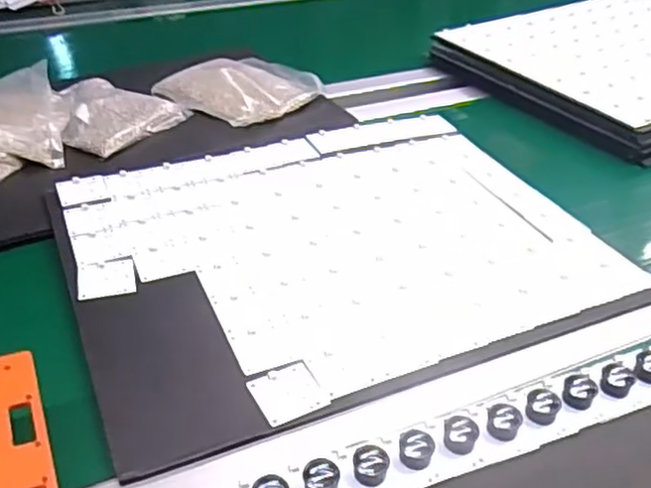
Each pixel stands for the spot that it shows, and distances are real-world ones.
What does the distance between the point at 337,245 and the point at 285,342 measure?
0.446 ft

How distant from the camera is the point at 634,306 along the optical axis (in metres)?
0.580

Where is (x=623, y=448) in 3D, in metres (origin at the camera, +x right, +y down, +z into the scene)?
(0.200, 0.138, 0.460)

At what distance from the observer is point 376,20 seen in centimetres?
150.7

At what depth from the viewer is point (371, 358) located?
1.682 ft

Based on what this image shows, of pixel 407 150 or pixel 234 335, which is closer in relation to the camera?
pixel 234 335

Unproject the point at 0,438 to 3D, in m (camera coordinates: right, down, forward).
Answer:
(-0.187, 0.112, 0.378)

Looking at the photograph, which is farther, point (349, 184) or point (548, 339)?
point (349, 184)

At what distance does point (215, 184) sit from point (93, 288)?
0.608ft

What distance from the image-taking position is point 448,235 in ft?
2.134

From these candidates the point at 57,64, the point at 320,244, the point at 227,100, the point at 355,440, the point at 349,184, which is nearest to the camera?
the point at 355,440

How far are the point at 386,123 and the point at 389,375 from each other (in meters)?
0.405

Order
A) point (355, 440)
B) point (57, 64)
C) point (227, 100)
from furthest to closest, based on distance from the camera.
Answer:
point (57, 64) > point (227, 100) > point (355, 440)

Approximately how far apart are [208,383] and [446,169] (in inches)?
15.25

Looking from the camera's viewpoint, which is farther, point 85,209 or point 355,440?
point 85,209

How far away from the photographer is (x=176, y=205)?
0.657 m

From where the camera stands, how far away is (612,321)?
562 mm

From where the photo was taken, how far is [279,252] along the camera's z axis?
0.612 meters

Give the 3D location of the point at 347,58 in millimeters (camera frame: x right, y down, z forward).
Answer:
(49, -415, 1496)

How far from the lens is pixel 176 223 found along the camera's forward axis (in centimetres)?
63.6

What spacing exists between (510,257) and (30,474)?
437 mm

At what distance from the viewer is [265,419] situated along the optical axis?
463 millimetres

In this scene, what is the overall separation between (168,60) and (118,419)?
101.3 centimetres
